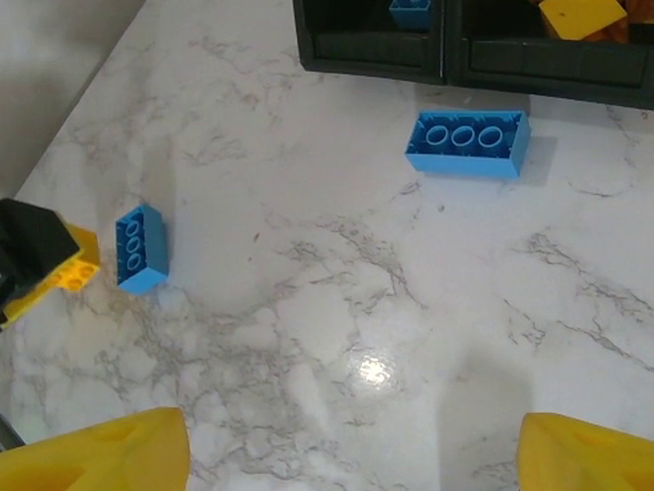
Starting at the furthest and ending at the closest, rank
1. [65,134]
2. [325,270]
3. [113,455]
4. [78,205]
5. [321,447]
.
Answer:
[65,134] → [78,205] → [325,270] → [321,447] → [113,455]

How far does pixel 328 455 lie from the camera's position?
0.276m

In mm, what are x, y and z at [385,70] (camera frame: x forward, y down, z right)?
(327, -110, 37)

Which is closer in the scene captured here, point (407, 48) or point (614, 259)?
point (614, 259)

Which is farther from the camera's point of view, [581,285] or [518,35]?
[518,35]

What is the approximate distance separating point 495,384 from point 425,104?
0.186 meters

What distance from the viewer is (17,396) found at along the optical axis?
433 millimetres

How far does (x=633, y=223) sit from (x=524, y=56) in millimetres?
101

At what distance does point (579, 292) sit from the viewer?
0.800 feet

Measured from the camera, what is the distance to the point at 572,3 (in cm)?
27.1

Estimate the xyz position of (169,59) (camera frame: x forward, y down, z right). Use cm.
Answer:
(54.1, -19.2, -16.2)

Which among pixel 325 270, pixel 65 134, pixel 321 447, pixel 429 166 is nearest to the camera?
pixel 321 447

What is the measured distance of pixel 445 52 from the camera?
0.962ft

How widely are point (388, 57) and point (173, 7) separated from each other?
1.209ft

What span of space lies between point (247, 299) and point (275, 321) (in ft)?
0.101

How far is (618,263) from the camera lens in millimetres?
240

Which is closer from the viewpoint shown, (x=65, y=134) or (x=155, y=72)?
(x=155, y=72)

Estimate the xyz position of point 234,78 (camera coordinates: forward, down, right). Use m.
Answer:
(0.466, -0.148, -0.082)

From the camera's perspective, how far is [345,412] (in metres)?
0.281

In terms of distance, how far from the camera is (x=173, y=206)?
0.433 m

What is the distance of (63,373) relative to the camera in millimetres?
415

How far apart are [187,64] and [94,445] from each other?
19.64 inches

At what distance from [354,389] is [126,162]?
0.334m
